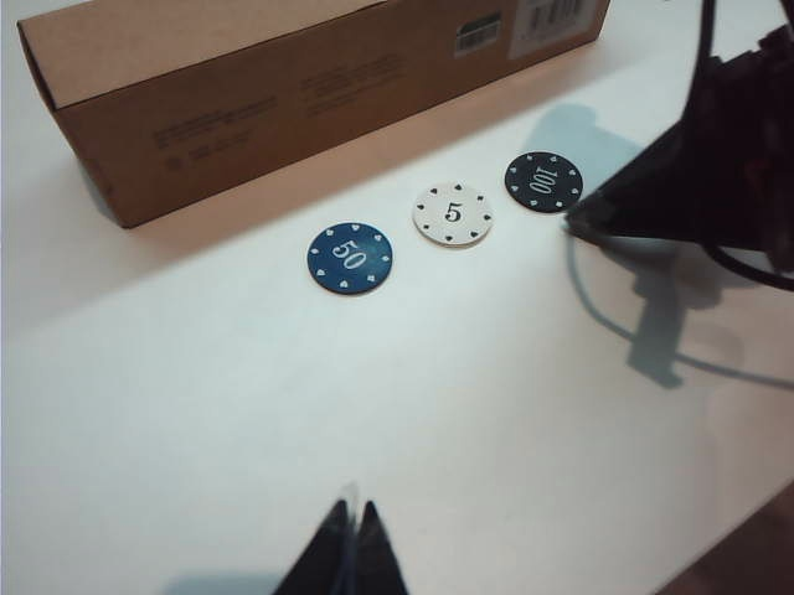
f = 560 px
Operator question: how far should I jog the arm left/right and up/down to center on the box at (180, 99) in cm? Use signs: + is right and up. Answer: (-8.3, +3.9)
How far ahead, along the approach direction, is the black chip at (541, 180) from the gripper fingers in cm? Answer: 21.2
How far away from the viewer does the box sit in cm? Answer: 22.6
The white chip at (453, 216), relative to the gripper: left side or right side? Answer: right
need to line the fingers up with the black chip at (541, 180), which way, left or right? Answer: right
